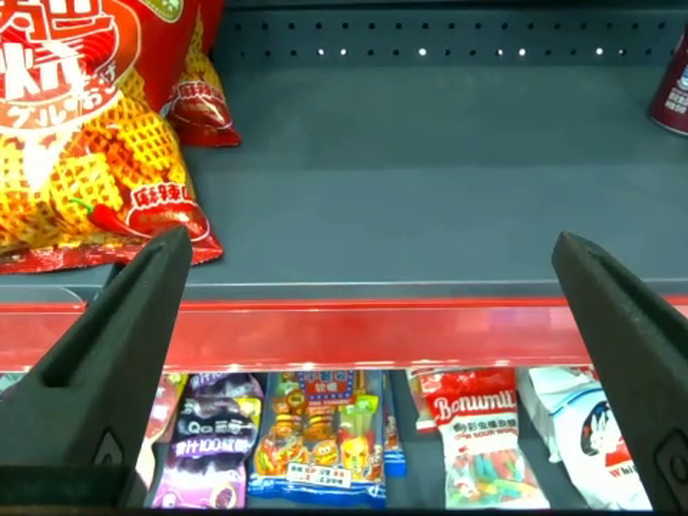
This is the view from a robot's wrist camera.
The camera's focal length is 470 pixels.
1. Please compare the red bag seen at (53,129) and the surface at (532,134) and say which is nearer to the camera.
That would be the red bag seen at (53,129).
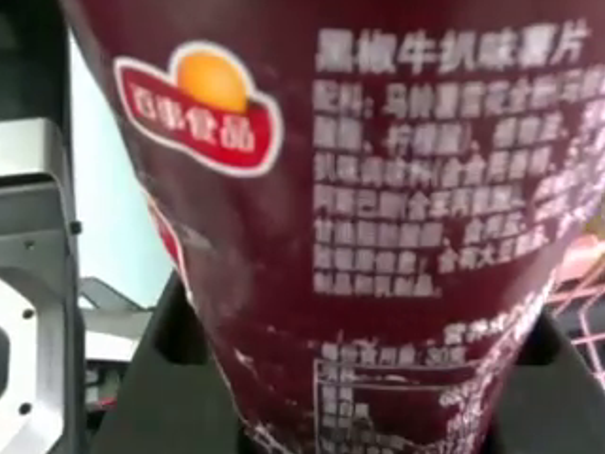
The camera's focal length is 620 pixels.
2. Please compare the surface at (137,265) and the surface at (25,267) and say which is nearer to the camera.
That would be the surface at (25,267).
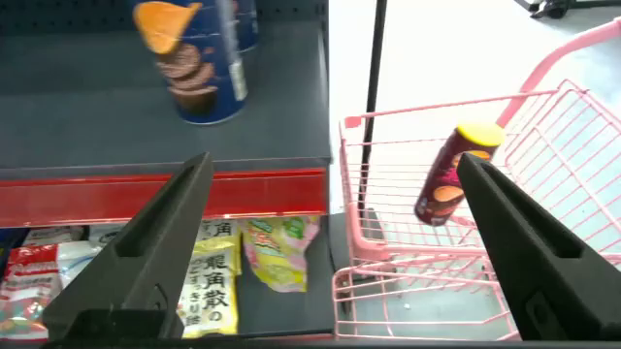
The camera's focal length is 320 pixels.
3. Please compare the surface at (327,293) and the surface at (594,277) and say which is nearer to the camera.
That would be the surface at (594,277).
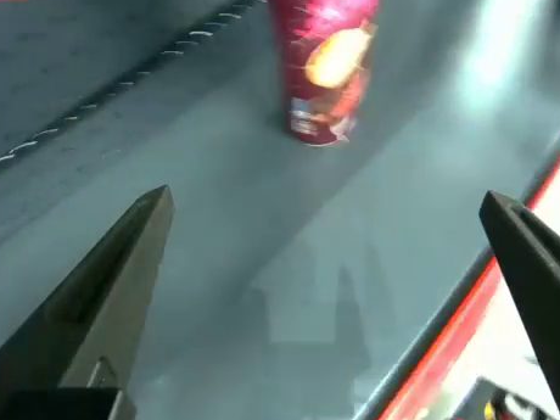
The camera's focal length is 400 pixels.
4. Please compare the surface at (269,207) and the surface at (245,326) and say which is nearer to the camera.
That would be the surface at (245,326).
